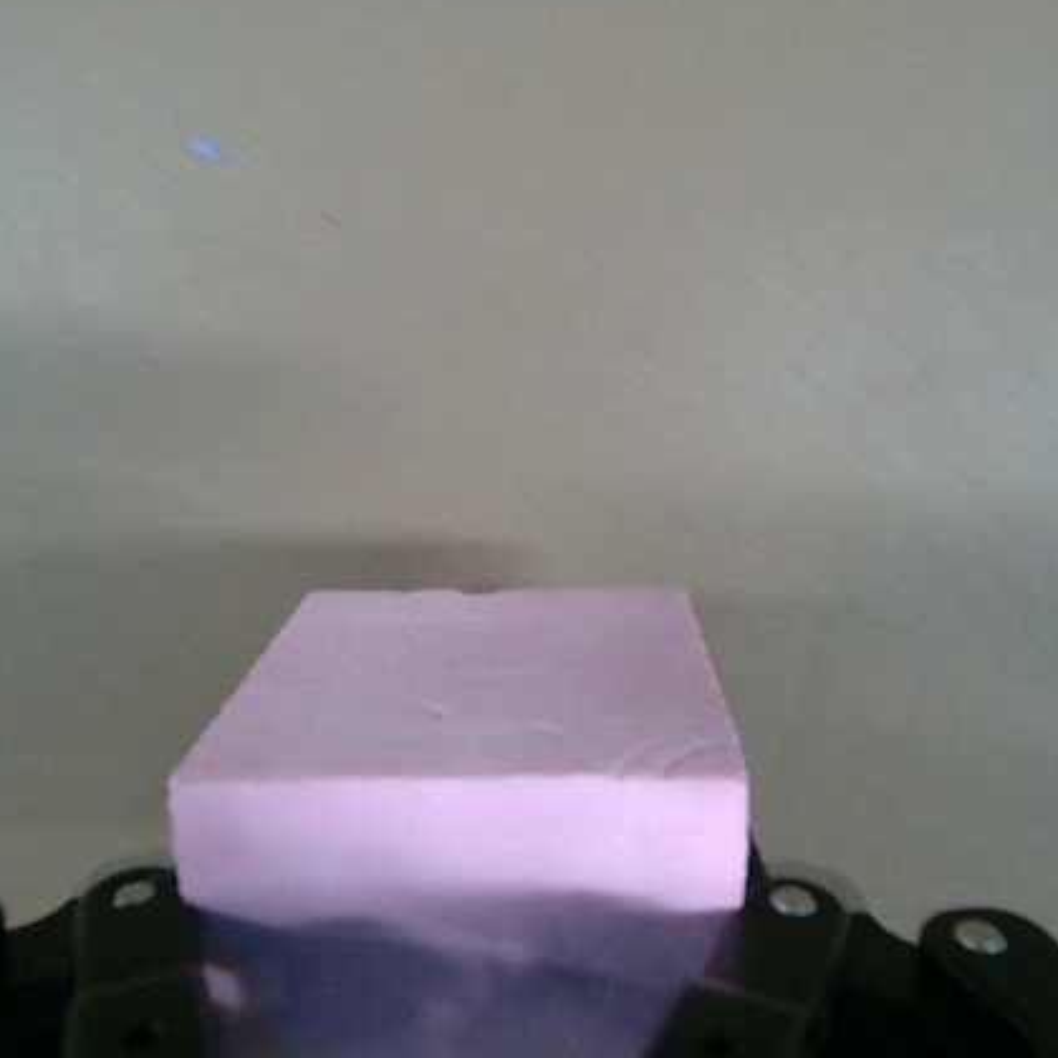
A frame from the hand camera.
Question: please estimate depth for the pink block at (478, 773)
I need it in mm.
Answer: 105

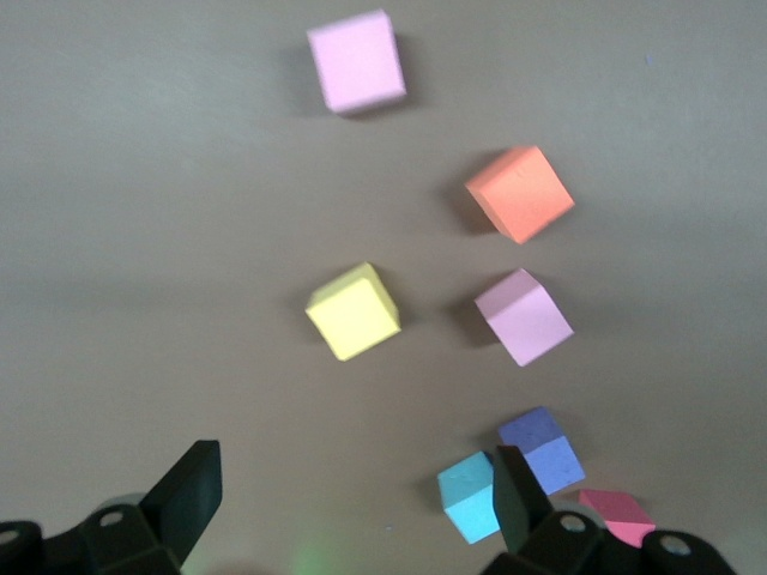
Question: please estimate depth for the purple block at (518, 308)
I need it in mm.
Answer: 427

